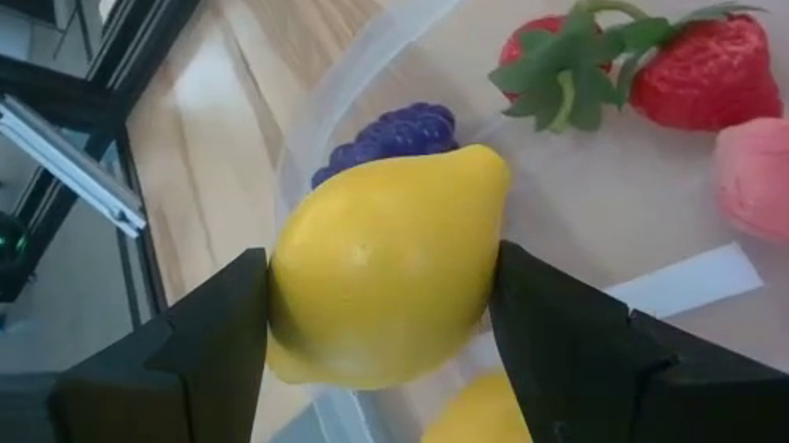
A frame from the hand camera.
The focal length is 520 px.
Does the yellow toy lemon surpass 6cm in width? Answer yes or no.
no
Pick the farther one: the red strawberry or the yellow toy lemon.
the red strawberry
